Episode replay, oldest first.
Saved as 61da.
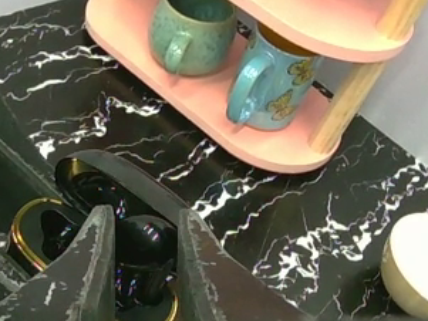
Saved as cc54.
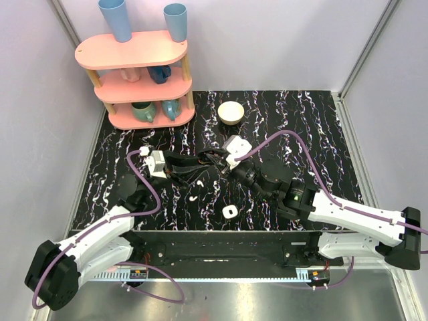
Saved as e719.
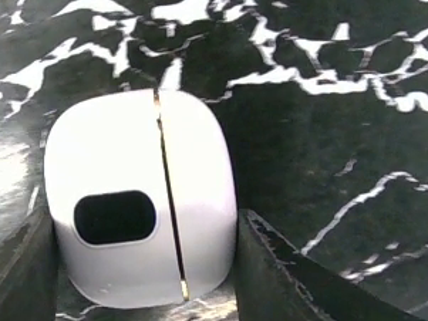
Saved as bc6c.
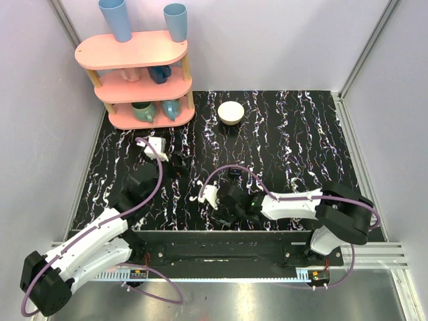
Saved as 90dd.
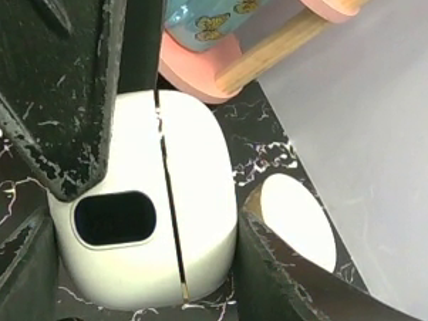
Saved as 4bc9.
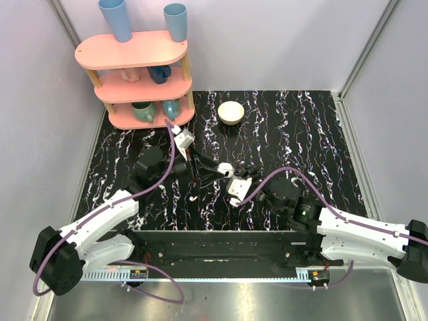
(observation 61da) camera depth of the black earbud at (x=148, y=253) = 147 millimeters
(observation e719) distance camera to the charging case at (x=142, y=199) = 124 millimeters
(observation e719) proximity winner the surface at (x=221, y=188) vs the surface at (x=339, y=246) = the surface at (x=221, y=188)
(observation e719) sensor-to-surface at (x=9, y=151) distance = 144 millimeters
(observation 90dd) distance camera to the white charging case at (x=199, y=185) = 128 millimeters
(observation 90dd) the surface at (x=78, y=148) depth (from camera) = 114 millimeters
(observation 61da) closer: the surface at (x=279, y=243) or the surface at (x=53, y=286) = the surface at (x=53, y=286)
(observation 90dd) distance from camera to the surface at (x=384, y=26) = 683 millimeters
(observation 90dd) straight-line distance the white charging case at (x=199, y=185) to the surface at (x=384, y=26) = 615 millimeters
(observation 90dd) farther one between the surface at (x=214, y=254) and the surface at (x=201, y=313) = the surface at (x=201, y=313)
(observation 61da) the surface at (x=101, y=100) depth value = 672 millimeters
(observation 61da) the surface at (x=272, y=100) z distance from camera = 627 millimeters
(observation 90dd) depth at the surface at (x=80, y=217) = 125 millimeters
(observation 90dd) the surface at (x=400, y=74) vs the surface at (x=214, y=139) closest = the surface at (x=214, y=139)
